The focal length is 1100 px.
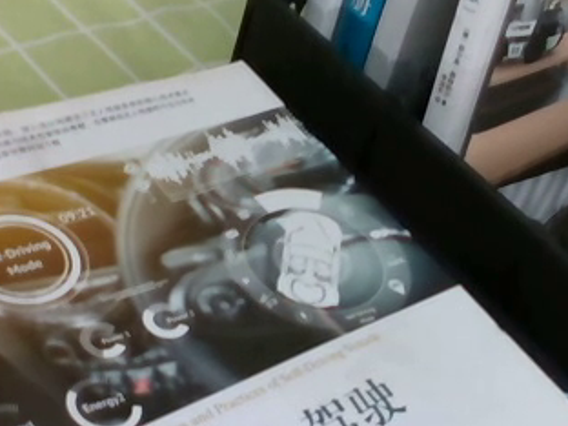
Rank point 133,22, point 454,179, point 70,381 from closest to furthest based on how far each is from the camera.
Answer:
1. point 70,381
2. point 454,179
3. point 133,22

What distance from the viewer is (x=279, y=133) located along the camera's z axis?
1.384 feet

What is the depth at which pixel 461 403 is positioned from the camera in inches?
13.56

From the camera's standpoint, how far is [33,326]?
0.33m

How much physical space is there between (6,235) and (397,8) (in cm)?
20.0

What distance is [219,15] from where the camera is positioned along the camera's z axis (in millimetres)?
599

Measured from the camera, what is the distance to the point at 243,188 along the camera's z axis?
0.40m

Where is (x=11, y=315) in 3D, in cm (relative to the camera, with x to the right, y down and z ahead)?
(-8.2, 3.1, 33.2)

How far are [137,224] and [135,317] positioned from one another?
0.04m

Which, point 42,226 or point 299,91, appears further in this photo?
point 299,91

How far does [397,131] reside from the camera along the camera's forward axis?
1.409ft

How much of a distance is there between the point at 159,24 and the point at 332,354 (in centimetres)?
28.4

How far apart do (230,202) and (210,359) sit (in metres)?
0.07

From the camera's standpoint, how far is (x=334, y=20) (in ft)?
1.63

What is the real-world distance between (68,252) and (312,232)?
0.09 meters

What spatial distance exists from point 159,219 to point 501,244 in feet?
0.41

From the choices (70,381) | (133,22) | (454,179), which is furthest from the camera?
(133,22)

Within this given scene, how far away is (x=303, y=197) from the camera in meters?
0.40

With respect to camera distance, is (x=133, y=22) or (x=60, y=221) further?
(x=133, y=22)

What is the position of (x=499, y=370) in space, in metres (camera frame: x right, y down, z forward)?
(0.071, 0.052, 0.359)

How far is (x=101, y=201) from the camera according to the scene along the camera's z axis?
1.234 feet

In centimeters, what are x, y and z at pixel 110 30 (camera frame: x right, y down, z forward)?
(-8.7, -9.1, 56.6)
